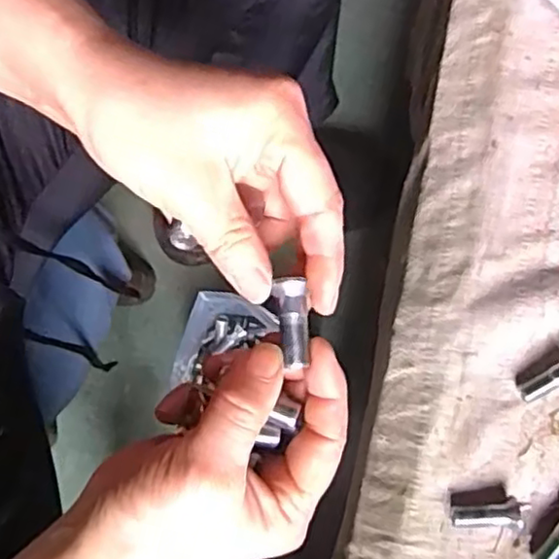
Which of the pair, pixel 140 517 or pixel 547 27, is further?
pixel 547 27

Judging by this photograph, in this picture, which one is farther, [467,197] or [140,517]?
[467,197]

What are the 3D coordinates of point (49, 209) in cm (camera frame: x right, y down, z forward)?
(-15.2, -4.5, 45.2)

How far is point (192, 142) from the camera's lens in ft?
0.770

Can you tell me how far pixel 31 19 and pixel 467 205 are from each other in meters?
0.253

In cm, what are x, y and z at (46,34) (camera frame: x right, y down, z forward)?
(-8.0, -8.4, 23.9)

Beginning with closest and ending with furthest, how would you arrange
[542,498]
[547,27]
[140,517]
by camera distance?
[140,517] < [542,498] < [547,27]

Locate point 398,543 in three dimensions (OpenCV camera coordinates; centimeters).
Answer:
(6.6, 14.7, 36.3)

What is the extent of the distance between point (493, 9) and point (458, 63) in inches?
1.51

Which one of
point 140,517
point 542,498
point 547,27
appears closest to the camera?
point 140,517

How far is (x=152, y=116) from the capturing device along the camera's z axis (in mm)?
233

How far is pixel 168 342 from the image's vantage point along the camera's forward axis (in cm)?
70.2

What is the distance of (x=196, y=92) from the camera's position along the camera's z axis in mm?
234

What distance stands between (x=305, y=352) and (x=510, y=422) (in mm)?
173

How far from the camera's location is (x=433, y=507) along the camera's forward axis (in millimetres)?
362

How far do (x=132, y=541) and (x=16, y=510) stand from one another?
177 millimetres

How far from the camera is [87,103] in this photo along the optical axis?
0.238 metres

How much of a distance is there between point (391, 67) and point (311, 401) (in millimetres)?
568

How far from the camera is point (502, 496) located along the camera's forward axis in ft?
1.191

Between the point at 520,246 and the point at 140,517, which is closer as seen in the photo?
the point at 140,517

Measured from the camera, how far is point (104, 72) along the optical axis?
0.773 feet

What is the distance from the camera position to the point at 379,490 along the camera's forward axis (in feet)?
1.249

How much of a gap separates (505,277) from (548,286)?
0.080 feet
